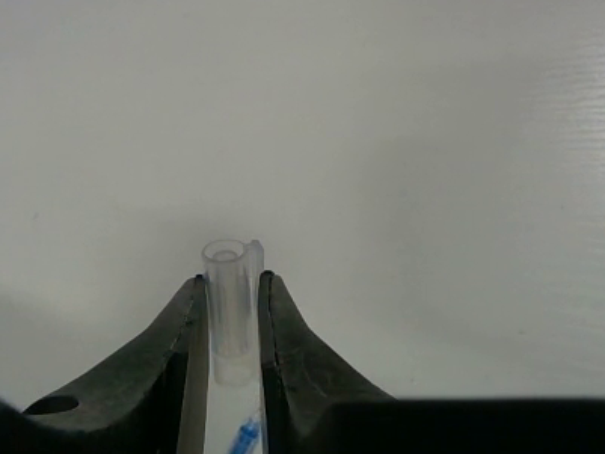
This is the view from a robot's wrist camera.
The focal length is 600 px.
### is the spot at [157, 211] nearer to camera compared to the spot at [426, 290]
Yes or no?
No

### How far from the spot at [56, 175] is the spot at [463, 107]? Tell me briefly.
Best guess: 10.1 in.

### Under 6 in from the camera, the spot at [463, 107]? Yes or no?
No

### For this image, determine the depth of the spot at [56, 175]. Tell me briefly.
Roughly 14.7 in.

### Please verify whether the lens is less than 6 in from the spot at [546, 3]. Yes or no?
No

